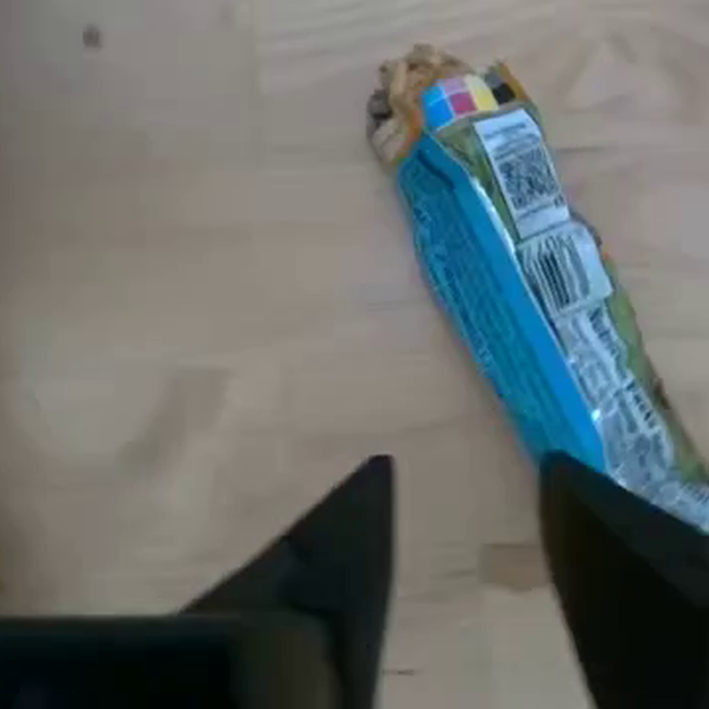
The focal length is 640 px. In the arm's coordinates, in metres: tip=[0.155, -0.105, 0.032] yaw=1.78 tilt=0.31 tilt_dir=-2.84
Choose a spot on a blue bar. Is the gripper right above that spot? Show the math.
Blue bar: pixel (544, 335)
Spot straight below the gripper: (451, 431)
Error right in the picture ≈ 0.018 m
Error up in the picture ≈ 0.024 m
Picture right, in the arm's axes = (cos(yaw), sin(yaw)) = (cos(1.78), sin(1.78)) = (-0.208, 0.978)
Picture up, in the arm's axes = (-sin(yaw), cos(yaw)) = (-0.978, -0.208)
Move = error right · picture right + error up · picture up = 0.018 · (-0.208, 0.978) + 0.024 · (-0.978, -0.208) = (-0.027, 0.013) m
Target = tip + move = (0.155, -0.105) + (-0.027, 0.013) = (0.128, -0.092) m
Distance to move = √((-0.027)² + 0.013²) = 0.030 m
Lined up (within 0.02 m)? 0.030 ≥ 0.02, so no
